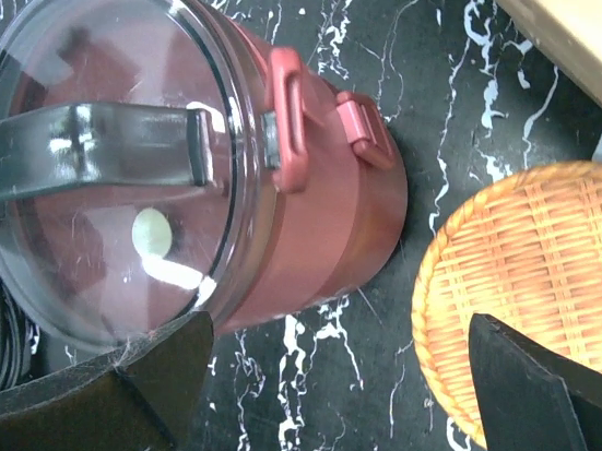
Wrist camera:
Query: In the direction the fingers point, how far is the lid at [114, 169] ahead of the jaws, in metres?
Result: 0.03 metres
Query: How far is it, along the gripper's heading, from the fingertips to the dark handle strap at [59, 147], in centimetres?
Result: 3 centimetres
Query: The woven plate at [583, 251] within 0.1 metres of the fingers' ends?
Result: no
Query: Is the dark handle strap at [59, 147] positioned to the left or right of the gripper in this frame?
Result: left
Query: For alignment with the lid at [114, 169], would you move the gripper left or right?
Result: left
